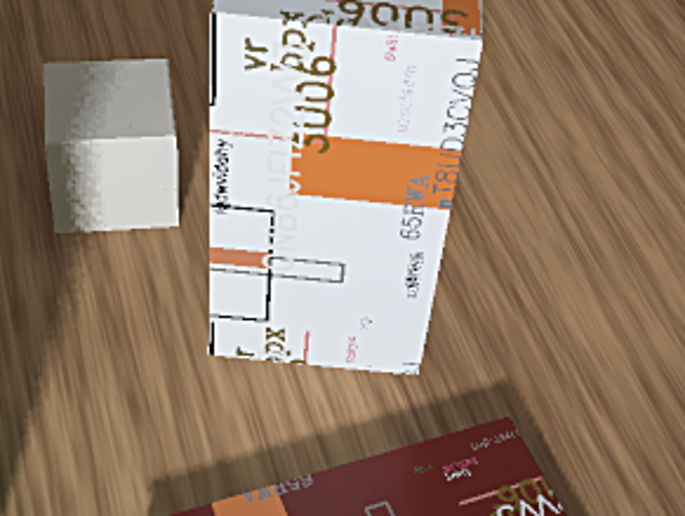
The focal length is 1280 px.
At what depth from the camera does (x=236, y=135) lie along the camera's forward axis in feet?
1.489

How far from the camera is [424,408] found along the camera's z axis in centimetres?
53.4

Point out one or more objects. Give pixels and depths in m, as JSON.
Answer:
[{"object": "block", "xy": [111, 144], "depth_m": 0.552}]

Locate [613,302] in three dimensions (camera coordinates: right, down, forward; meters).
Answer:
(0.124, 0.021, 0.584)

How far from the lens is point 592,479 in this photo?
51.6 cm

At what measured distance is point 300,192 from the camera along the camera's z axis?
0.472 m

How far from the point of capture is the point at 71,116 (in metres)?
0.558

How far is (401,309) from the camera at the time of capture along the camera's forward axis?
0.515 m

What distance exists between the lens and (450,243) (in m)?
0.602

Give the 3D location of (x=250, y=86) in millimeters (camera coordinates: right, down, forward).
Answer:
(-31, -59, 437)

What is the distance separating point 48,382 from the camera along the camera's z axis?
0.529m
